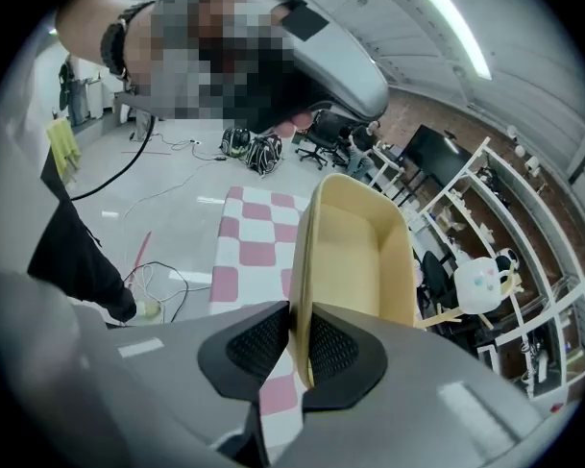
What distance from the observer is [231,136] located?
148.4 centimetres

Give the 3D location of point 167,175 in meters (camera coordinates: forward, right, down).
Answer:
(1.112, -1.230, -0.568)

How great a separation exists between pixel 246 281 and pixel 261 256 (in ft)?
0.217

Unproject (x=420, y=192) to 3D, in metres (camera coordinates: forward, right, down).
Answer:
(2.029, 2.303, -0.745)

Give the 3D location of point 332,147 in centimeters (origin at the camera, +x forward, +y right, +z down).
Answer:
(210.5, 65.3, -141.9)

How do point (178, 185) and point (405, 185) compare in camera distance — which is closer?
point (178, 185)

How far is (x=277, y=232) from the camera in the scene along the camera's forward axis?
37.1 cm

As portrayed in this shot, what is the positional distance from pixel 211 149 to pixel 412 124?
3.783 meters

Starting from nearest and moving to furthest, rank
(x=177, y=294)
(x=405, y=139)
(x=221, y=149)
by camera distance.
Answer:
(x=177, y=294)
(x=221, y=149)
(x=405, y=139)

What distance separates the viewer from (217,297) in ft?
0.756

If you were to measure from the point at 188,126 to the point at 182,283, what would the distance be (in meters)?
2.692

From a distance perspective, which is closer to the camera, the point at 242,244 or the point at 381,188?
the point at 242,244

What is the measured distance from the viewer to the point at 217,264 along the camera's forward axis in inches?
10.36

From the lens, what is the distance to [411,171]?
2.128m

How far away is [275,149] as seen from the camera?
156.1 centimetres

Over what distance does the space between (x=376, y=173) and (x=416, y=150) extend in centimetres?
130.9

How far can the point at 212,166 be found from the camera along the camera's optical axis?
1.411 metres

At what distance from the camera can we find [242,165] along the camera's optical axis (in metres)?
1.607

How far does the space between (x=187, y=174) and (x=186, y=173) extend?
2.5cm

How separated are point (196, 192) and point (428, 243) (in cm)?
320.6

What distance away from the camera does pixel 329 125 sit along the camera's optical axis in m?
2.040

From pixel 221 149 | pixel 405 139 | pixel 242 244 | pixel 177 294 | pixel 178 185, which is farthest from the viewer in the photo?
pixel 405 139

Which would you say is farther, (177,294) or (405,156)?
(405,156)
